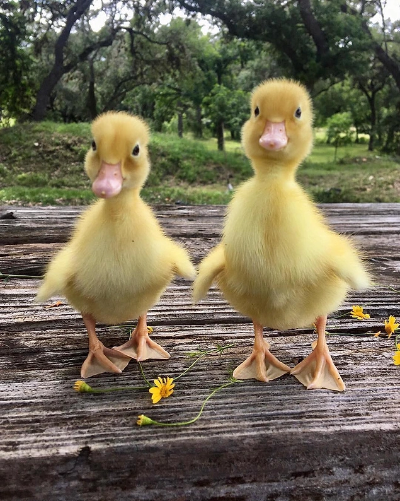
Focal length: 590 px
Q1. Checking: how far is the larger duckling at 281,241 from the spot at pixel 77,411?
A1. 14.8 centimetres.

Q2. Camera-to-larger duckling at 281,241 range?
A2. 33.0 centimetres.

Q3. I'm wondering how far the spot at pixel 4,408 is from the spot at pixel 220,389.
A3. 12.3 centimetres.

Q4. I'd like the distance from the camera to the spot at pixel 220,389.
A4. 34.9 centimetres.

